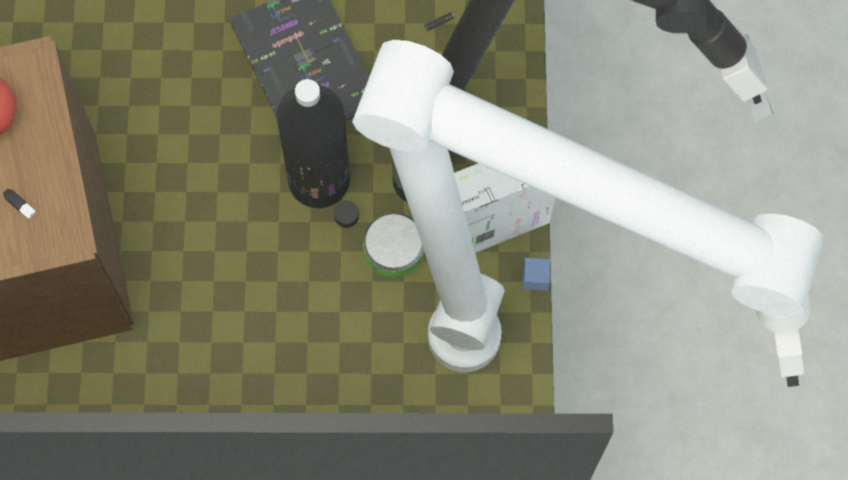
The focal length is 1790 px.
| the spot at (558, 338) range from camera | 3.1 m. |
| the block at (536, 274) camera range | 2.4 m. |
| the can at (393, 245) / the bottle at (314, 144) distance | 0.2 m. |
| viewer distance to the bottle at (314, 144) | 2.3 m. |
